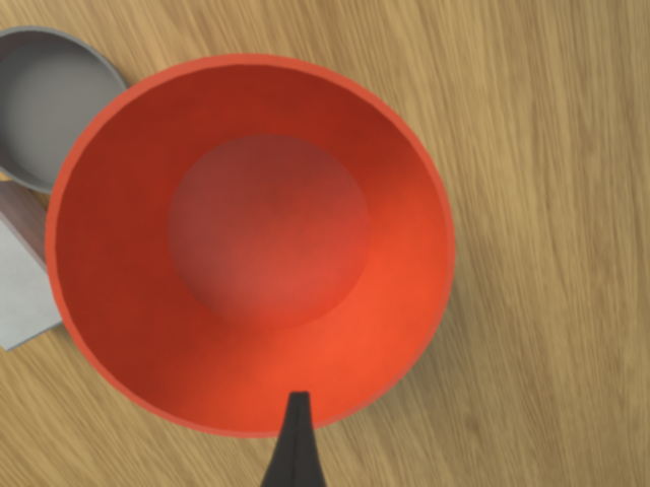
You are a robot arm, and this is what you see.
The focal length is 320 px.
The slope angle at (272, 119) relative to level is 65°.
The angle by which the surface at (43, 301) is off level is 0°.
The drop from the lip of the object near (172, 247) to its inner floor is 0.060m.
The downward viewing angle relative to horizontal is 74°.
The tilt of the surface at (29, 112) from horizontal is 0°.
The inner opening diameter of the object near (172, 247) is 0.151m.
